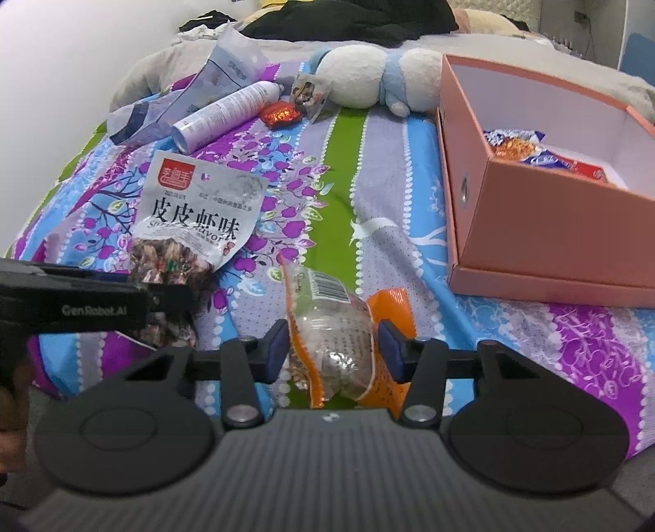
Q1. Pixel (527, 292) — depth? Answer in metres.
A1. 0.196

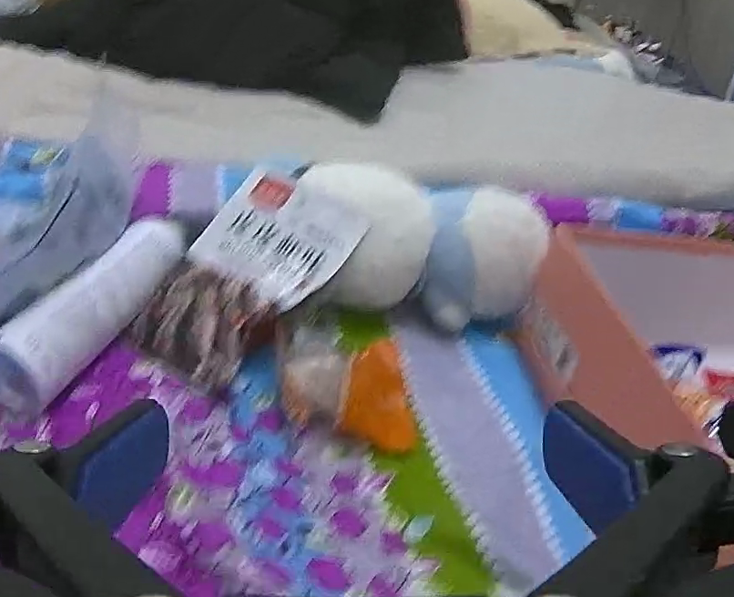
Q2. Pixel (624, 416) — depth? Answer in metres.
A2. 0.408

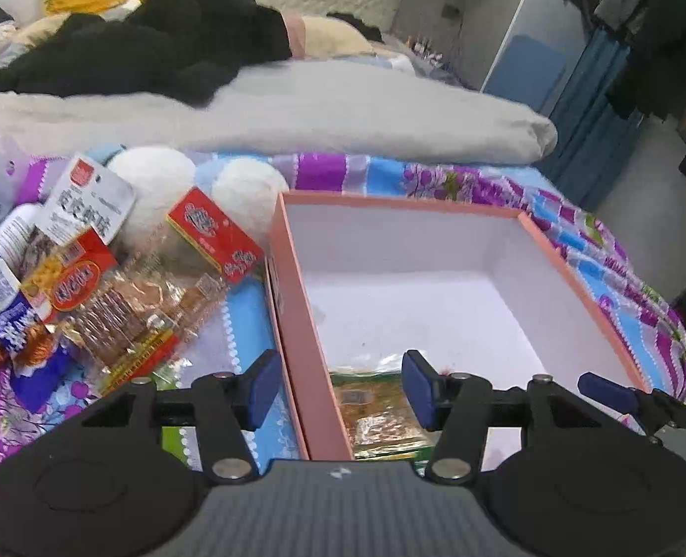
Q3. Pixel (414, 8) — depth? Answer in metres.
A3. 1.626

